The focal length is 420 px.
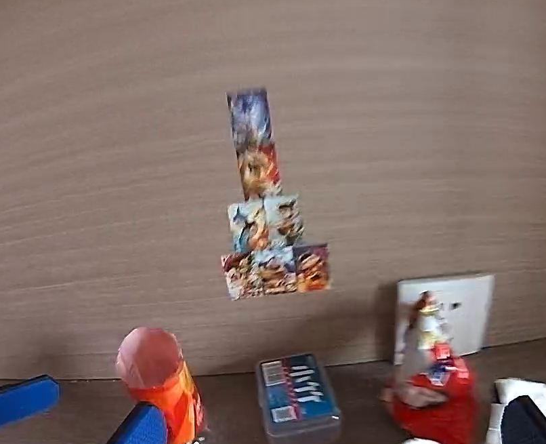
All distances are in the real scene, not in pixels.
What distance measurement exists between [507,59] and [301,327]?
27.6 centimetres

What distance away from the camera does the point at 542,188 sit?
293mm

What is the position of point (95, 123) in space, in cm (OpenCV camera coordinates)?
(-13.5, -7.8, 29.1)

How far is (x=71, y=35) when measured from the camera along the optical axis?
267mm

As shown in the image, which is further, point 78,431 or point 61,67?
point 78,431

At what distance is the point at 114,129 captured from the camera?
0.960 feet

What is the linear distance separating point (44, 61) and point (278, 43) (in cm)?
18.0

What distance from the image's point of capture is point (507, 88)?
268mm

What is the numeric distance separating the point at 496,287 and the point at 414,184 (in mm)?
127

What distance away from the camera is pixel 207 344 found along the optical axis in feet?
1.168

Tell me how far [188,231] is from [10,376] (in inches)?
11.42

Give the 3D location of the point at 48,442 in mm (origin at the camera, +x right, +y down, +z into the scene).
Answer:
(-211, 183, 296)

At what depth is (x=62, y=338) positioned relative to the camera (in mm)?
359

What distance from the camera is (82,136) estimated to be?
11.59 inches

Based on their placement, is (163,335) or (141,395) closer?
(141,395)

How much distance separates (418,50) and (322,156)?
104 mm

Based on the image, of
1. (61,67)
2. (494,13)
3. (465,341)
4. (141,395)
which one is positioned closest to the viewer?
(141,395)

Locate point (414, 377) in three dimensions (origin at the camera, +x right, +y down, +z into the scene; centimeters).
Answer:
(9.3, 10.1, 24.9)

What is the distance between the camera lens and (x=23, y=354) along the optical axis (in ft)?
1.209

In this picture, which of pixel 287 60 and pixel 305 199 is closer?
pixel 287 60

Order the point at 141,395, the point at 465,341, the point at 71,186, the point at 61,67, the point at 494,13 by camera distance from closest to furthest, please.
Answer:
the point at 141,395, the point at 494,13, the point at 61,67, the point at 71,186, the point at 465,341

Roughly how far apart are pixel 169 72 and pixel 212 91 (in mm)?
35

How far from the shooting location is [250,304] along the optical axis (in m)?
0.340
